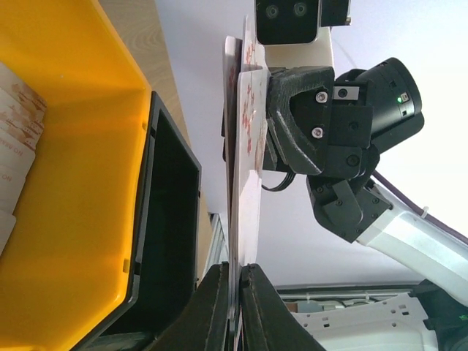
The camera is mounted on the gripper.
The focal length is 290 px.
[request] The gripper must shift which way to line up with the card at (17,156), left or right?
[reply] left
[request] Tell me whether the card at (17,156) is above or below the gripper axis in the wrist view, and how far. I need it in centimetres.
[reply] up by 1.1
